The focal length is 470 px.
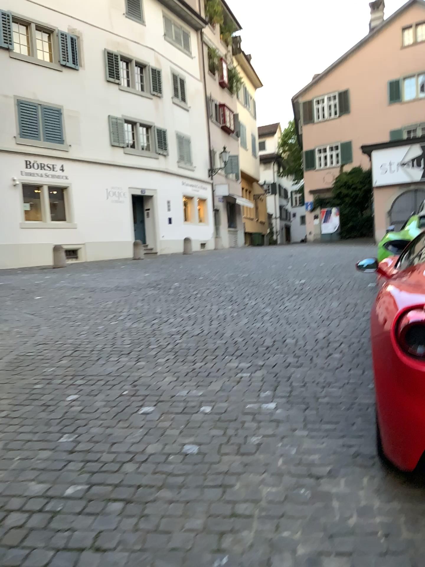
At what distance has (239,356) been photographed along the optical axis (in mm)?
4559

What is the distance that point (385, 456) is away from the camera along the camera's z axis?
2191 millimetres

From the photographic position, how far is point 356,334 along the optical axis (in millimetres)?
4961

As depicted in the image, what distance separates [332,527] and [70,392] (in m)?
2.49

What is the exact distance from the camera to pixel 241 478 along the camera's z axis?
7.89ft

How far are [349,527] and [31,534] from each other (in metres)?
1.38

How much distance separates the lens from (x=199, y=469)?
252cm

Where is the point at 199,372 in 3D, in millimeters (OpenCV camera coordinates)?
(-109, 839, 4184)

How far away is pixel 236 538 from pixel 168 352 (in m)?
2.98

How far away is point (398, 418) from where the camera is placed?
195cm

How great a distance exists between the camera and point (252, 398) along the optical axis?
347 cm

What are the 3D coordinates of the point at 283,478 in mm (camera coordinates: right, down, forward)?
(362, 1013, 2381)

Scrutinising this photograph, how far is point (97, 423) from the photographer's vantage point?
126 inches

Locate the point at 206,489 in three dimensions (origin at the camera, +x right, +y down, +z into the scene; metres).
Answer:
(-0.03, 1.04, 2.33)

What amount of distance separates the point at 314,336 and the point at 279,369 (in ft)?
3.44

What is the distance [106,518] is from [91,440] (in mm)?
840

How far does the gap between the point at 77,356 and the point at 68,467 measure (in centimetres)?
233

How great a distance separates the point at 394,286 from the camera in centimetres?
222
